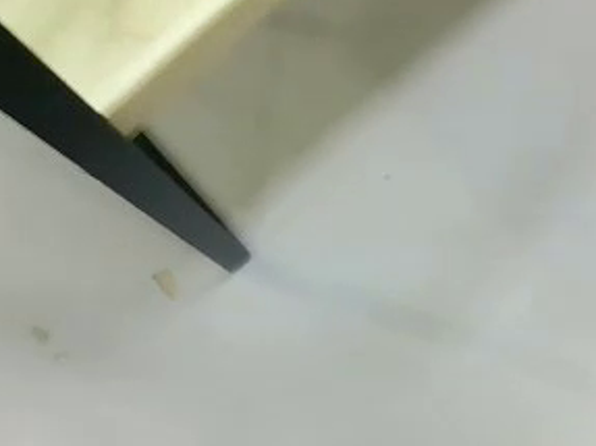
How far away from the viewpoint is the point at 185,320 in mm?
298

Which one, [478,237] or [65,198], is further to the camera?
[65,198]

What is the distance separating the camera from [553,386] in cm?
27.6

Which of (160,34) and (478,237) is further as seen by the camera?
(478,237)

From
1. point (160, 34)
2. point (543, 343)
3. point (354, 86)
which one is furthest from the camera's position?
point (354, 86)

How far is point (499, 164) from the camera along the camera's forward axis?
29.5 cm

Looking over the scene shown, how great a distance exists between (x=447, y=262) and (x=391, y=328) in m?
0.03

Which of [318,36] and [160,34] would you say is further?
[318,36]

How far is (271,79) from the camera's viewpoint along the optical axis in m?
0.32

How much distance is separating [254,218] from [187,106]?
0.189ft

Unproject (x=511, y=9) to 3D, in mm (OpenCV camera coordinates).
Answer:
(91, -93, 308)

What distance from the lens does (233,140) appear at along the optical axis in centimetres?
31.1

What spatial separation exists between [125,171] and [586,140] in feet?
0.67

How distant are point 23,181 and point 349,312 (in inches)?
6.07

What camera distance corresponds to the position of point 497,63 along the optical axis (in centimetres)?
30.4

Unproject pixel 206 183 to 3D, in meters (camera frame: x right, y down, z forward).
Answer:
(-0.037, -0.016, 0.309)

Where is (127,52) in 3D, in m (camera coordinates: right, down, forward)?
(-0.034, -0.034, 0.146)

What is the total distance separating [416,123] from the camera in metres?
0.30

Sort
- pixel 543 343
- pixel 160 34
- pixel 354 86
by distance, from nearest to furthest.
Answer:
pixel 160 34, pixel 543 343, pixel 354 86

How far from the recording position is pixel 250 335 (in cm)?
29.4

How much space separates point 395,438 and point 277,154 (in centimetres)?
12.3

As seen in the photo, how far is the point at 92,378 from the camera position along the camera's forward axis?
29.8cm

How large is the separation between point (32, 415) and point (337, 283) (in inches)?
5.52
